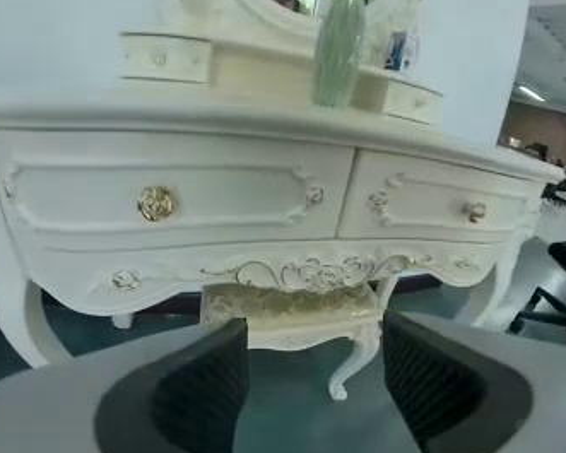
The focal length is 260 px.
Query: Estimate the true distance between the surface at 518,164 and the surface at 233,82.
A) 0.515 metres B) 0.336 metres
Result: A)
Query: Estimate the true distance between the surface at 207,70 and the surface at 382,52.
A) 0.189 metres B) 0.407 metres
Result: B)
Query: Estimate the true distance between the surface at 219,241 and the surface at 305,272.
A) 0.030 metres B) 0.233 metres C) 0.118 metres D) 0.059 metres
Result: C)
